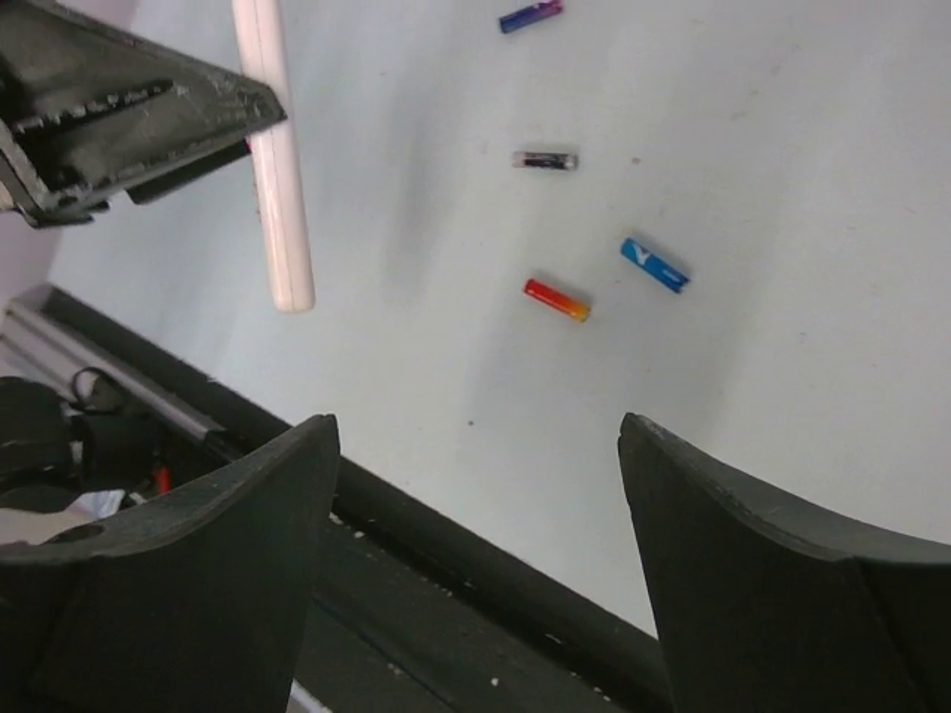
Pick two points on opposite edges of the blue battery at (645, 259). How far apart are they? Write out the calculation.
Real size ≈ 4.1 cm
Endpoints: (624, 244), (682, 286)
Size in pixels = √((682 − 624)² + (286 − 244)²) = 72 px
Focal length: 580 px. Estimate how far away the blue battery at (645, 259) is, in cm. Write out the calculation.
Distance from the camera = focal length × real size / size in pixels = 580 × 4.1 / 72 = 33.0 cm
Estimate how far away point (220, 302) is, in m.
0.494
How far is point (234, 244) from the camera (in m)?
0.494
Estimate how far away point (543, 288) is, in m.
0.352
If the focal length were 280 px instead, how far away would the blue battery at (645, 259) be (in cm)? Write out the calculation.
Distance from the camera = focal length × real size / size in pixels = 280 × 4.1 / 72 = 15.9 cm
